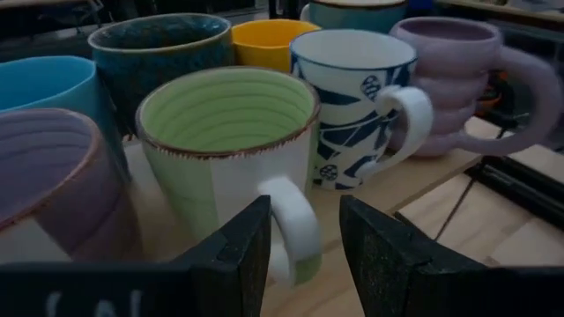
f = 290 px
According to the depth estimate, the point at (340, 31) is 22.0 centimetres from the camera.
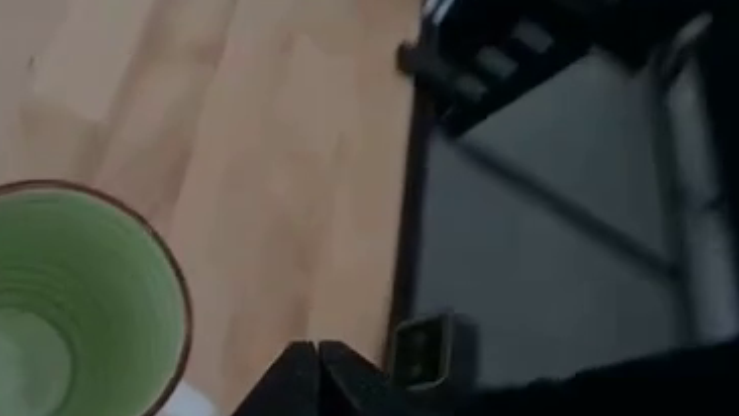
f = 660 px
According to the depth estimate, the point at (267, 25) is 45.4 centimetres from the camera.
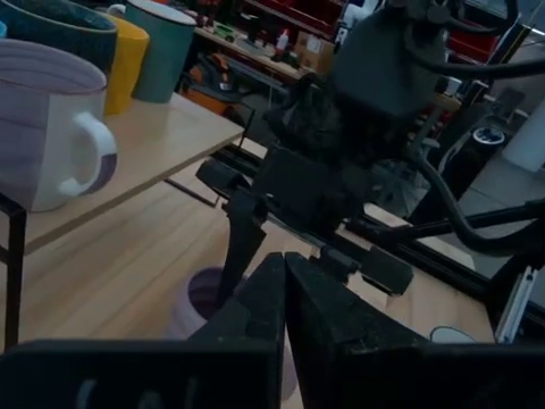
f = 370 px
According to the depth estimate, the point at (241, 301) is 7.3 centimetres from the camera.
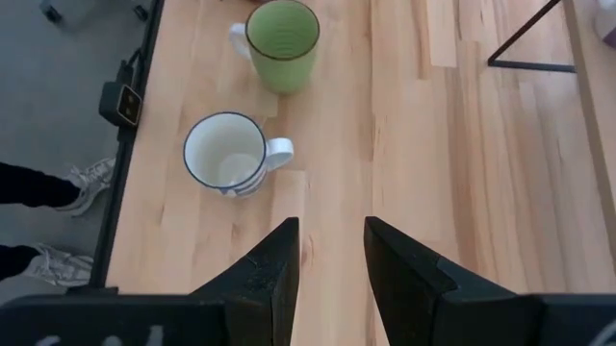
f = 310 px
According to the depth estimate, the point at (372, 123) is 45.4 centimetres from the camera.
